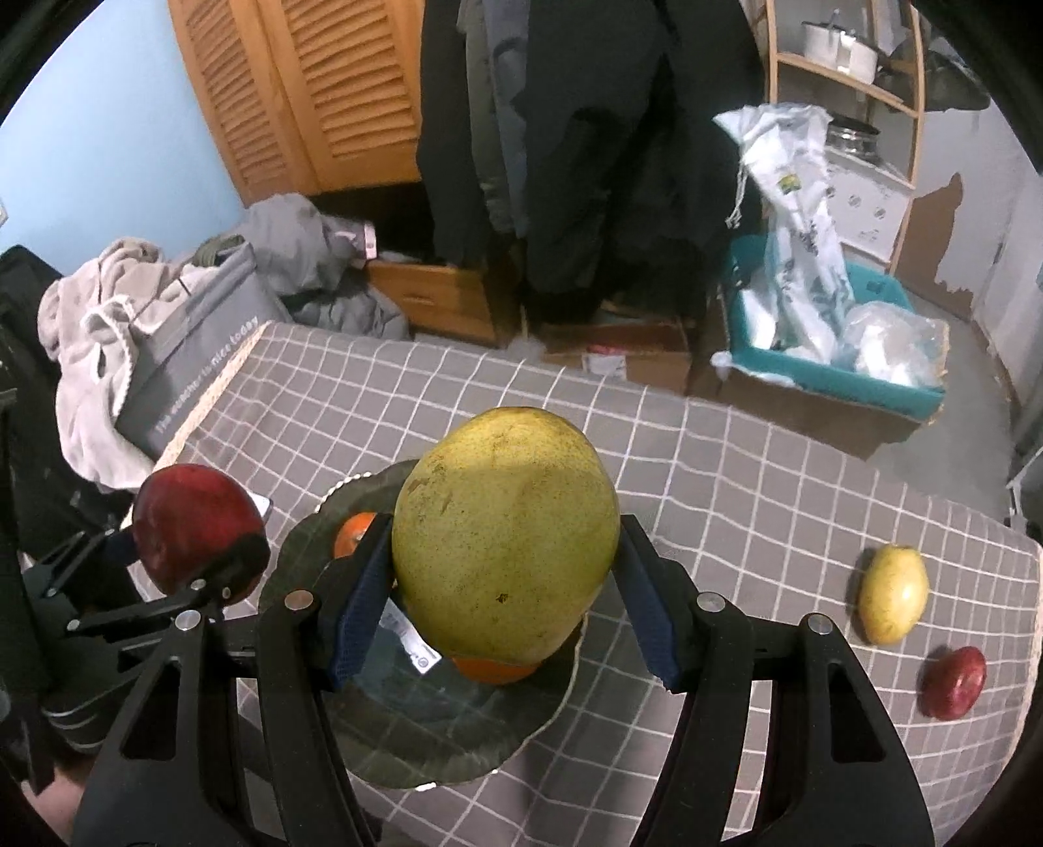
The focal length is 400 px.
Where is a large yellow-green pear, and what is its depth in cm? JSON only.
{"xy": [505, 530], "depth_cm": 9.1}
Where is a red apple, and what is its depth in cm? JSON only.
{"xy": [190, 510], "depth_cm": 13.2}
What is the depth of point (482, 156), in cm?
46.8
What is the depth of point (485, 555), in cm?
9.0
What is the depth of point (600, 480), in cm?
10.5
